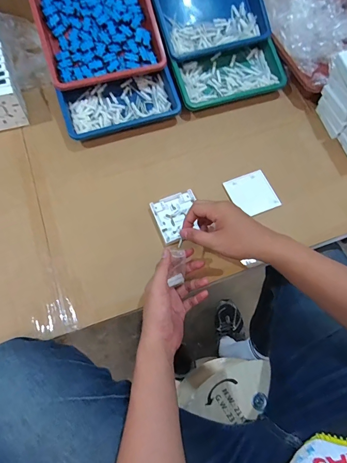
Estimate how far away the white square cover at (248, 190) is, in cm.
59.7
